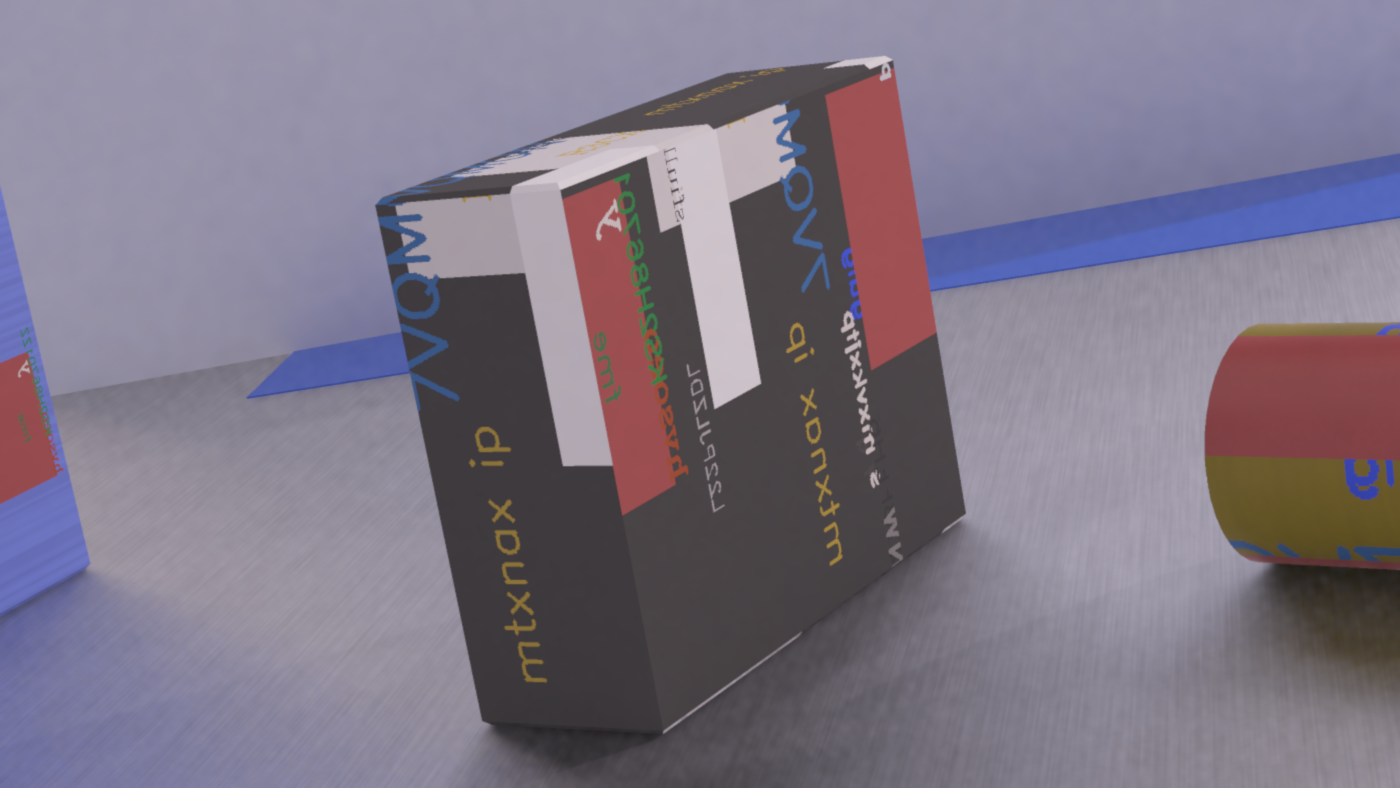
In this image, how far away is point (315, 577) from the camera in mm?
452

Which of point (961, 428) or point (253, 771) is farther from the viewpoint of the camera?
point (961, 428)

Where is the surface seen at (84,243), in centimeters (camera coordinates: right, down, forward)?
(-14.9, -3.6, 65.0)

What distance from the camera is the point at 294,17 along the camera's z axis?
63.9cm

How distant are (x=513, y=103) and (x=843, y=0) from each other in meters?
0.083

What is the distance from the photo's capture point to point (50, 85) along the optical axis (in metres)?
0.641

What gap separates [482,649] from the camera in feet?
1.177

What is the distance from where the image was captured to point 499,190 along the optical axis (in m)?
0.336

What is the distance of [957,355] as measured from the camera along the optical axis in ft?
1.730

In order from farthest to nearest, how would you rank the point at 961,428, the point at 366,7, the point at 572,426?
the point at 366,7
the point at 961,428
the point at 572,426

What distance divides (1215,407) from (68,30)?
0.368m

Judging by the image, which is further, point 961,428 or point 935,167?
point 935,167

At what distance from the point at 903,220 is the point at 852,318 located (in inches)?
0.86

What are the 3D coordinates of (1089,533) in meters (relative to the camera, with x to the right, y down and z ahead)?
(0.058, 0.021, 0.399)

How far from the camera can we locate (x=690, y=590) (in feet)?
1.156

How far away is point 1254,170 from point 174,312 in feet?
0.871

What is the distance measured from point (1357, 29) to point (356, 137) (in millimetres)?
242

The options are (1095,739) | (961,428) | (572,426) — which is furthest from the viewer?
(961,428)

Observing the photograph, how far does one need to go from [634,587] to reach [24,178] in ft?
1.146

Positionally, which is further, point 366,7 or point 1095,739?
point 366,7

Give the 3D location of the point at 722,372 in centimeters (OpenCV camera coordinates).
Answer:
(0.3, -0.3, 36.0)

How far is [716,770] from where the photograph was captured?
0.332 meters

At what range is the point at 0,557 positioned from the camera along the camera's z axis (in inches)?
18.24
